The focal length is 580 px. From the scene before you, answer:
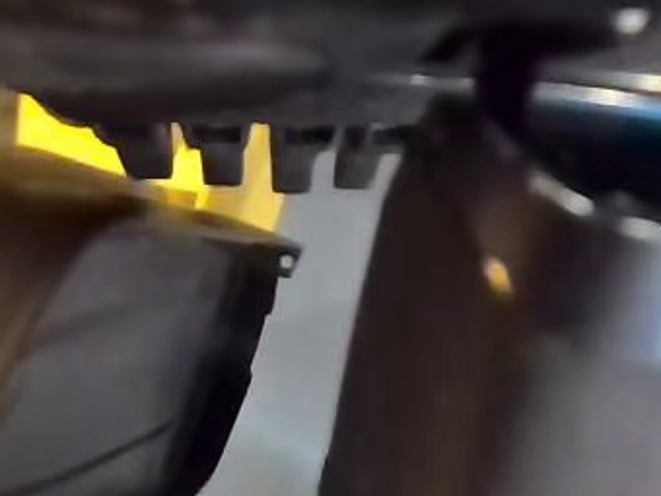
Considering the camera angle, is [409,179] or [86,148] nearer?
[409,179]

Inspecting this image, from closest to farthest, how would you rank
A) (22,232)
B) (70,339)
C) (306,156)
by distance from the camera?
1. (22,232)
2. (306,156)
3. (70,339)

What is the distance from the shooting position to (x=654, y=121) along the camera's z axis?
56 mm

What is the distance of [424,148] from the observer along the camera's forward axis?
5.9 centimetres

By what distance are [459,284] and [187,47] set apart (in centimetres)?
3.3

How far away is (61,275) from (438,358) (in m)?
0.07

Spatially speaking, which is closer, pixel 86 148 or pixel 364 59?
pixel 364 59

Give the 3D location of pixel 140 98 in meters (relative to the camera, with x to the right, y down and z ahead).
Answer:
(-0.022, -0.017, 0.065)

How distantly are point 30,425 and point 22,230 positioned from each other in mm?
87

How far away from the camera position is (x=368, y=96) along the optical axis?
0.07 meters

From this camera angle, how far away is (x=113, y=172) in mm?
138

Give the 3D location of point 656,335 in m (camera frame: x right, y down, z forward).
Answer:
(0.023, 0.006, 0.045)

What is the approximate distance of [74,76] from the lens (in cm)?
5.8

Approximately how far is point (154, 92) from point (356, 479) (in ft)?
0.16

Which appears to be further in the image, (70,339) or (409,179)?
(70,339)

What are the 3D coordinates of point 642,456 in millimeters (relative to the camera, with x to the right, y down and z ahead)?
(23, 16, 47)

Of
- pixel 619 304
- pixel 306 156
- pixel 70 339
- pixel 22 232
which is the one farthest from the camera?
pixel 70 339

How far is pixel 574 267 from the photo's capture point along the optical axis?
0.149ft

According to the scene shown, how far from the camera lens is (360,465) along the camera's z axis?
0.209 ft

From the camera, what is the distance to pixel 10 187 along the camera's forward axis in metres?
0.10

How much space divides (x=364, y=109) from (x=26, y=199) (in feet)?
0.22

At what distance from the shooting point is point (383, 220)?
0.07m

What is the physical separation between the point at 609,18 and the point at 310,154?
0.07 meters
